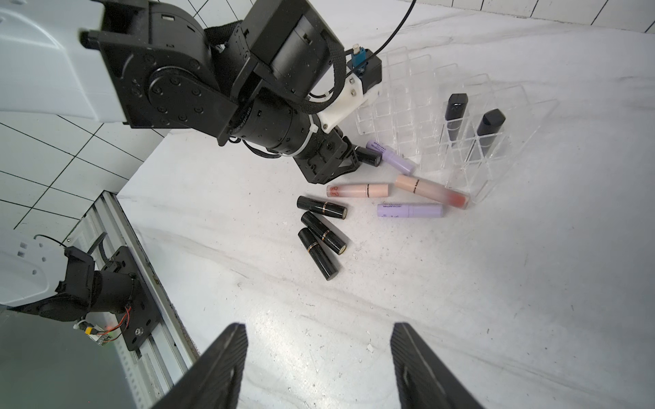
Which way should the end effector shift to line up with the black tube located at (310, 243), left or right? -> Left
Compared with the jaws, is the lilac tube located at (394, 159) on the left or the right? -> Right
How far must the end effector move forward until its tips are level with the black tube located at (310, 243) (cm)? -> 21.1cm
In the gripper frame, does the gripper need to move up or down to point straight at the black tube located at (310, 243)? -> Down
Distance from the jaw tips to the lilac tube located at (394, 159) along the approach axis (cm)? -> 26.8cm
